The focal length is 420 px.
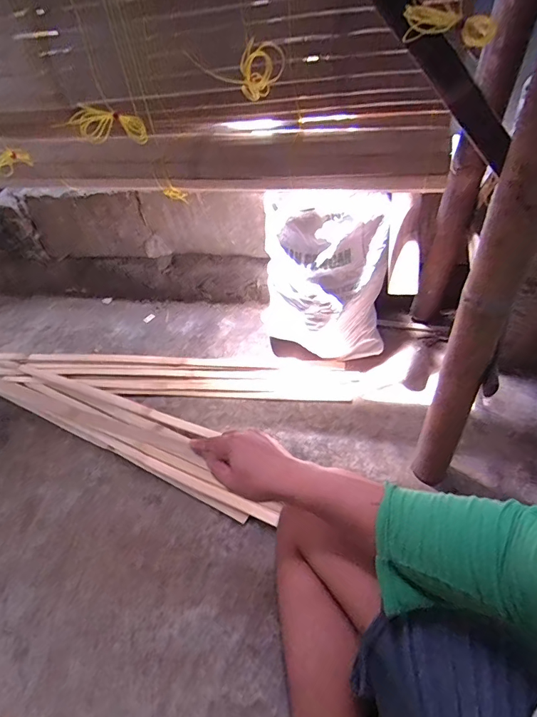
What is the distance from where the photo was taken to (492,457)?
2.636ft

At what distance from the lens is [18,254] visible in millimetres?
1236

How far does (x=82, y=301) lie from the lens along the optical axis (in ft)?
4.210

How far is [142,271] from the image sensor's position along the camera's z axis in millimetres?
1174

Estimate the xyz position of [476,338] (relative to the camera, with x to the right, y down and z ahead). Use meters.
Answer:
(0.279, -0.027, 0.567)

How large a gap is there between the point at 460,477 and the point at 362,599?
405 mm

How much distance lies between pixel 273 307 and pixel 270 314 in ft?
0.072

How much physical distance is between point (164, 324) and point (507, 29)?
0.930m

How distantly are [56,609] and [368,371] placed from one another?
0.774 meters

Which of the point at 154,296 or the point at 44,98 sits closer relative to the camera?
the point at 44,98

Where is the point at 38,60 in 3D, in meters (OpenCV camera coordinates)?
(-0.315, -0.407, 0.578)

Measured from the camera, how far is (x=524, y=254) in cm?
77.3

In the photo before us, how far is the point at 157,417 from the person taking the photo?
0.911 metres

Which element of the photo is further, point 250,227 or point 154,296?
point 154,296

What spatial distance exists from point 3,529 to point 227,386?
0.534 m

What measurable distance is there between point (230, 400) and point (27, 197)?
2.412 feet

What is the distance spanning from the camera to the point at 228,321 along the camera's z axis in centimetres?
114.8

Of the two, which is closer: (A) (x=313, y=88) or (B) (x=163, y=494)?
(A) (x=313, y=88)

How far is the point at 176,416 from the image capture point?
3.057 feet

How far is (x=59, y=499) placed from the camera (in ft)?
2.802

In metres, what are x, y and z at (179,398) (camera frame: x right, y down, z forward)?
(-0.208, 0.094, 0.982)

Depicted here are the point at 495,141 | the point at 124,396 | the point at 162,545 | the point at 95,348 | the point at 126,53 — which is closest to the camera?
the point at 495,141

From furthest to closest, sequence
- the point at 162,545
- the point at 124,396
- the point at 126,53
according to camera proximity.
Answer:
1. the point at 124,396
2. the point at 162,545
3. the point at 126,53
